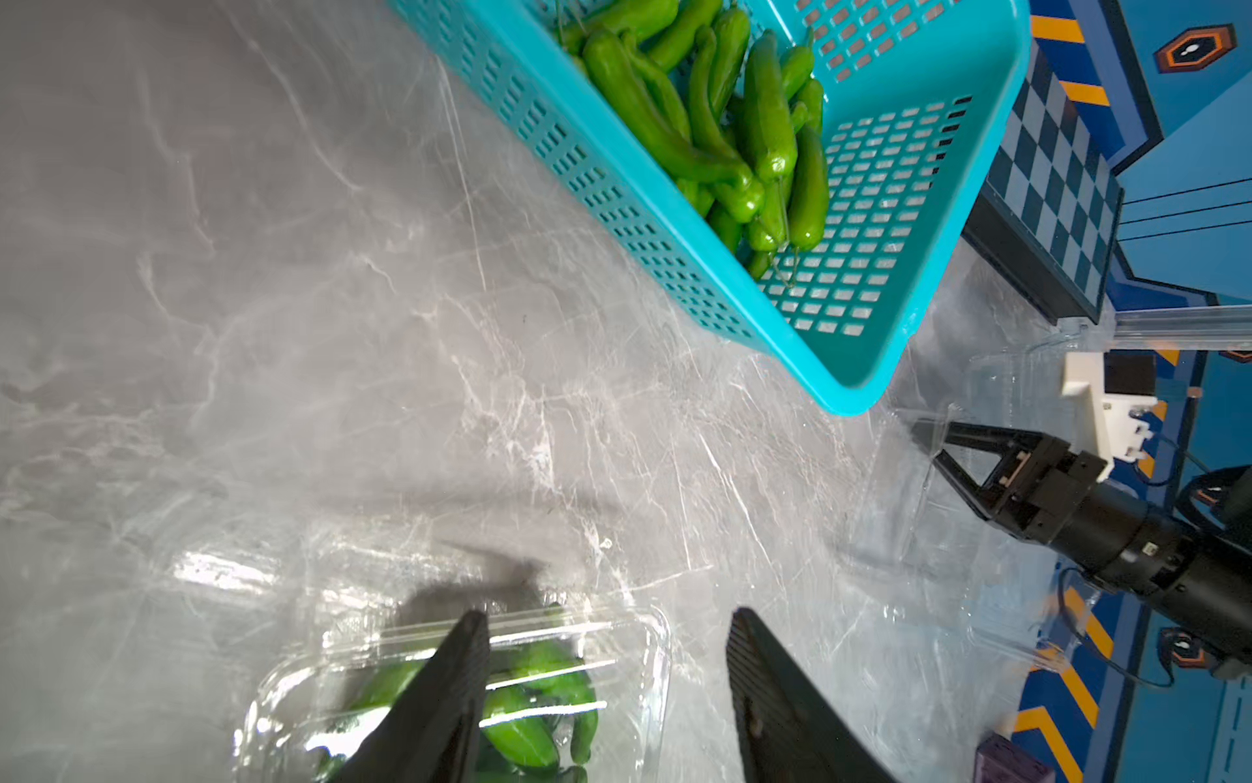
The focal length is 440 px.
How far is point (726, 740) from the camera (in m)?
0.326
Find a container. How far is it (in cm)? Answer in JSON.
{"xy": [302, 727], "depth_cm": 20.0}
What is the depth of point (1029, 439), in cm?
32.1
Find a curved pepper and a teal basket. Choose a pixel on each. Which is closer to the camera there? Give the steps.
Curved pepper: pixel (693, 164), depth ≈ 21.8 cm
Teal basket: pixel (919, 72), depth ≈ 28.1 cm
Comparison: 21.8 < 28.1
Closer: curved pepper
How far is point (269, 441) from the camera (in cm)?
18.7
